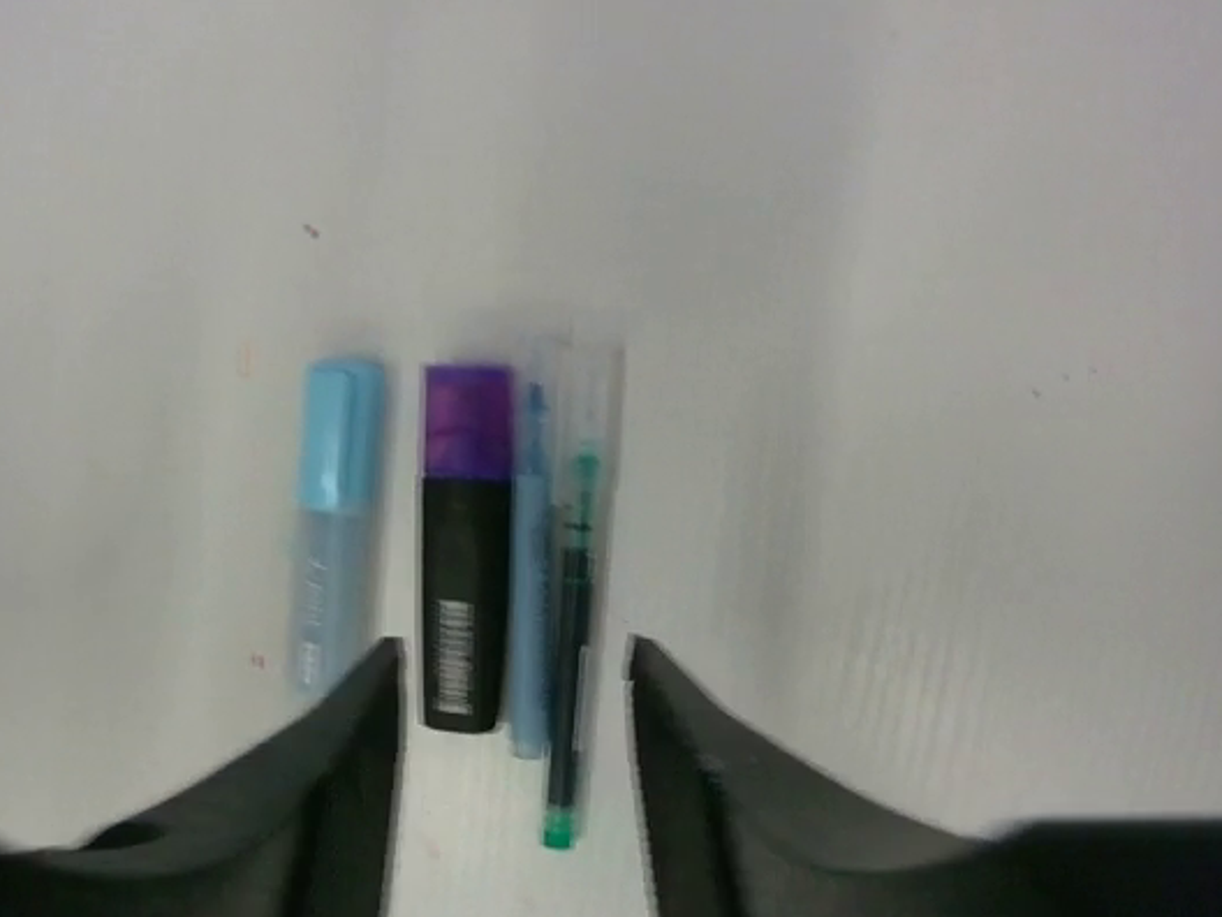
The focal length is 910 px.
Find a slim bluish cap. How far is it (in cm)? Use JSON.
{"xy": [334, 473], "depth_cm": 26.6}
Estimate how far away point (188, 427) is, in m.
0.300
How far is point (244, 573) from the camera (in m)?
0.294
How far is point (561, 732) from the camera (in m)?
0.257
